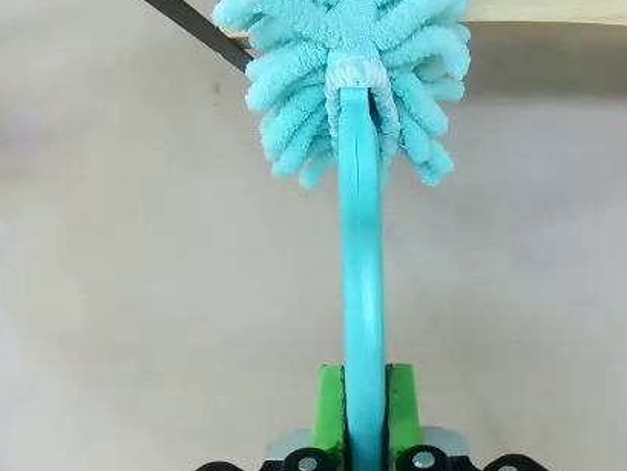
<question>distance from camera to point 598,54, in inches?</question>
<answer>12.7 in</answer>
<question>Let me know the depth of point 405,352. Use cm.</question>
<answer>35.6 cm</answer>
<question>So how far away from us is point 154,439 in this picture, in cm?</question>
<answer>40.9 cm</answer>
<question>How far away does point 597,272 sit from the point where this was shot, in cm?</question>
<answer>32.2 cm</answer>
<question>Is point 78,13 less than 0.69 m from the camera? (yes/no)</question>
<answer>yes</answer>
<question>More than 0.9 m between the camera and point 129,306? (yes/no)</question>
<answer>no</answer>
